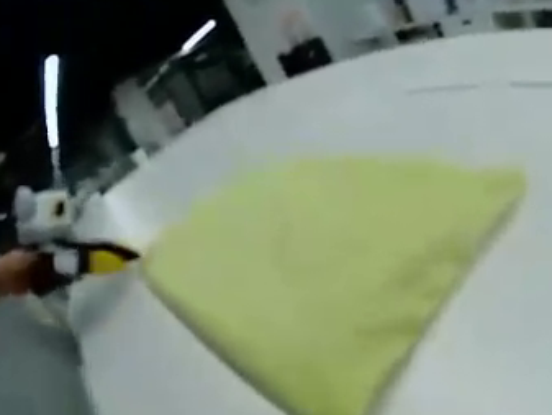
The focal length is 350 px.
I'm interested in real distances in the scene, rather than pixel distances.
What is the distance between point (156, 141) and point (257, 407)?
5964 millimetres

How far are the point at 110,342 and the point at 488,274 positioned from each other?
1.105 ft

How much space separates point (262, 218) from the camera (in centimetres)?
34.3

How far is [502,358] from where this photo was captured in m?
0.112

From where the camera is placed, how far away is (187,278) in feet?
1.059

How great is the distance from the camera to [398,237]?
0.704ft

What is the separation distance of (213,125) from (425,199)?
4.017 feet

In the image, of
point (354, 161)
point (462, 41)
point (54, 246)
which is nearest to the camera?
point (354, 161)

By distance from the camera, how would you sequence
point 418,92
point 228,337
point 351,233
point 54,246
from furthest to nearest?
point 418,92 → point 54,246 → point 351,233 → point 228,337

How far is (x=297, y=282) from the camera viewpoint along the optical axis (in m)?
0.229

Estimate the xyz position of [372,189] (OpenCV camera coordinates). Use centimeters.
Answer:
(8.2, -1.6, 28.7)

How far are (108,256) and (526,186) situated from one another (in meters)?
0.456

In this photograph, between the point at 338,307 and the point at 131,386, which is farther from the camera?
the point at 131,386

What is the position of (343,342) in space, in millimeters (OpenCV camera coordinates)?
(34, 70, 166)

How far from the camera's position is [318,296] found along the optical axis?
0.678ft

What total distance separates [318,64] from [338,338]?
109.69 inches

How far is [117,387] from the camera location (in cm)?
23.4

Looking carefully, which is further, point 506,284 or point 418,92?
point 418,92

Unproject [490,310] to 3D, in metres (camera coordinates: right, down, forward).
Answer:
(0.102, 0.047, 0.135)

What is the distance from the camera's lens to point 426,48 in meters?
0.883

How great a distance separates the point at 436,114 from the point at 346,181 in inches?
6.56

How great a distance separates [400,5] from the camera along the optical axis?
2.217 m

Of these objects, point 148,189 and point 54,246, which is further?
point 148,189
